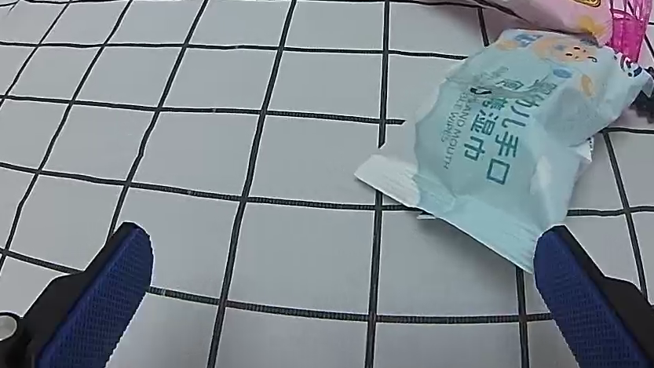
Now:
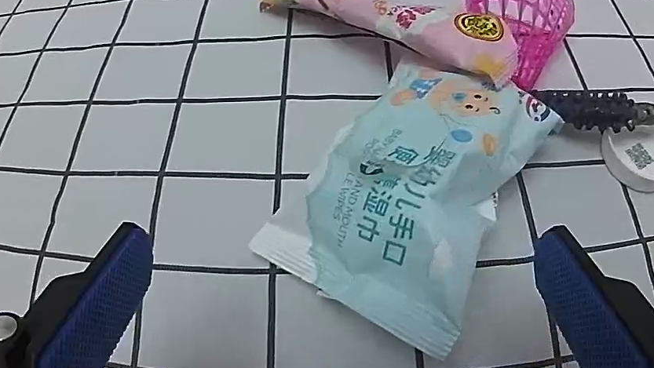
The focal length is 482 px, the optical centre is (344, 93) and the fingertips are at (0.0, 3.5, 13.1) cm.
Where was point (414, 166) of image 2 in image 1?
[520, 92]
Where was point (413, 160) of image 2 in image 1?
[519, 88]
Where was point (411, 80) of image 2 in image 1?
[515, 33]
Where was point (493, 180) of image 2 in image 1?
[590, 122]
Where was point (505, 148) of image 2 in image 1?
[601, 94]
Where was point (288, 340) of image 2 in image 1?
[388, 274]
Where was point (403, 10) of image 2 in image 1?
out of view
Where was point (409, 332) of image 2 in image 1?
[508, 247]
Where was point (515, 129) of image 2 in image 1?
[610, 80]
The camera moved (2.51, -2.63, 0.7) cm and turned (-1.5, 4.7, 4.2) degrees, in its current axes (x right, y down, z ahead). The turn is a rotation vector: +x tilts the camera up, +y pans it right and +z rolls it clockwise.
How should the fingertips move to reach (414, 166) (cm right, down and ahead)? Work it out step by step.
In image 1: (520, 92)
Lens distortion: small
Corrected for the turn = (520, 92) rotated by (1.5, -4.7, -4.2) degrees = (476, 68)
Shift in y = 68 - 166 = -98 px
Pixels from centre = 68 - 93 = -25 px
Depth = (focal length * move down - pixels from centre * move ahead) / shift = (482 * (-2.63) - (-25) * 0.7) / (-98) = (-1267.66 - (-17.5)) / (-98) = -1250.16 / (-98) = 12.8 cm
Right of the camera = (x - centre x) * depth / focal length = (414 - 344) * 12.8 / 482 = 1.9 cm
Down from the camera = (y - centre y) * depth / focal length = (166 - 93) * 12.8 / 482 = 1.9 cm
From the fingertips = (right, down, depth) - fingertips = (1.9, 1.9, 12.8) - (0.0, 3.5, 13.1) = (1.9, -1.6, -0.3) cm
If I closed now, would that point be between the fingertips? maybe
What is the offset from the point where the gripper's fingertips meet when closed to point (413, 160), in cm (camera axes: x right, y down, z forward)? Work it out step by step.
In image 1: (519, 88)
Lens distortion: small
Corrected for the turn = (519, 88) rotated by (1.5, -4.7, -4.2) degrees = (474, 65)
Shift in y = 65 - 160 = -95 px
Pixels from centre = 65 - 93 = -28 px
Depth = (focal length * move down - pixels from centre * move ahead) / shift = (482 * (-2.63) - (-28) * 0.7) / (-95) = (-1267.66 - (-19.6)) / (-95) = -1248.06 / (-95) = 13.1 cm
Right of the camera = (x - centre x) * depth / focal length = (413 - 344) * 13.1 / 482 = 1.9 cm
Down from the camera = (y - centre y) * depth / focal length = (160 - 93) * 13.1 / 482 = 1.8 cm
From the fingertips = (right, down, depth) - fingertips = (1.9, 1.8, 13.1) - (0.0, 3.5, 13.1) = (1.9, -1.7, 0.0) cm
If I closed now, would that point be between the fingertips? maybe
